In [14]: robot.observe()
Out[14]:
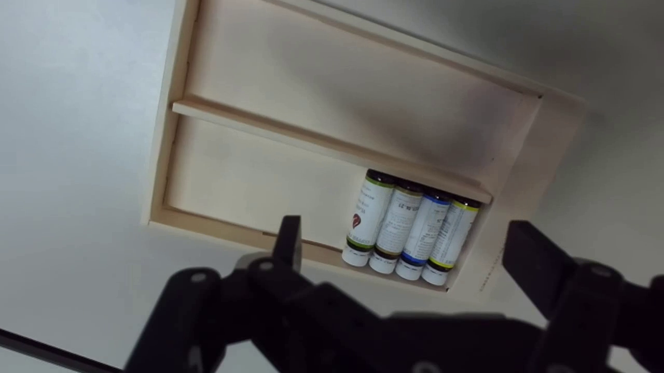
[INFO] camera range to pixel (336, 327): 3.3 inches
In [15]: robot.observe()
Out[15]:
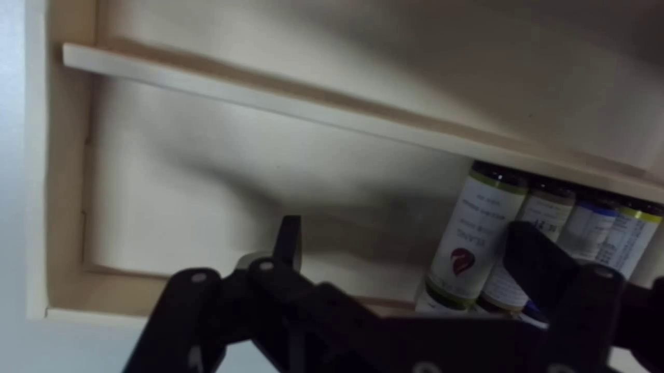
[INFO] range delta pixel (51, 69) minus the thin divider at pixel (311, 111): -1.1 inches
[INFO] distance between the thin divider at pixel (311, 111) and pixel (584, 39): 4.7 inches
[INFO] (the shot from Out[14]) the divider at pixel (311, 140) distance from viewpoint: 11.2 inches
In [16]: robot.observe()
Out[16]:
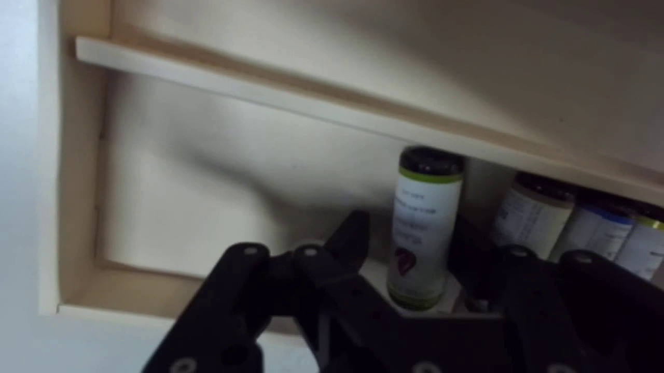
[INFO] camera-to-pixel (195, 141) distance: 5.5 inches
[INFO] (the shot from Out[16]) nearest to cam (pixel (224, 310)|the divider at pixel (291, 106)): pixel (224, 310)
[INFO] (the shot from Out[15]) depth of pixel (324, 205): 6.4 inches
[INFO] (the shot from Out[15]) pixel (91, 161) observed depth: 5.4 inches
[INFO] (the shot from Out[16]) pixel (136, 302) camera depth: 5.7 inches
